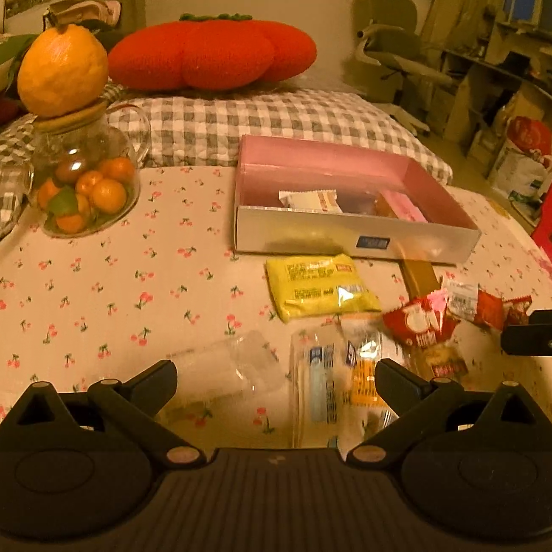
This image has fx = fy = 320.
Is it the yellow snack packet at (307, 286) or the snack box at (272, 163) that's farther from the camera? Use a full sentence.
Of the yellow snack packet at (307, 286) and the snack box at (272, 163), the one with the larger depth is the snack box.

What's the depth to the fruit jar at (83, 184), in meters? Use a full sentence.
In this image, the depth of the fruit jar at (83, 184) is roughly 0.277 meters.

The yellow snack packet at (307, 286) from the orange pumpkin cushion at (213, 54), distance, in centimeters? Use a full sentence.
The actual distance between the yellow snack packet at (307, 286) and the orange pumpkin cushion at (213, 54) is close to 34.3 centimeters.

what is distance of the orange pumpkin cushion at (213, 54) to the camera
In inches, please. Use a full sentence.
The distance from the camera to the orange pumpkin cushion at (213, 54) is 13.2 inches.

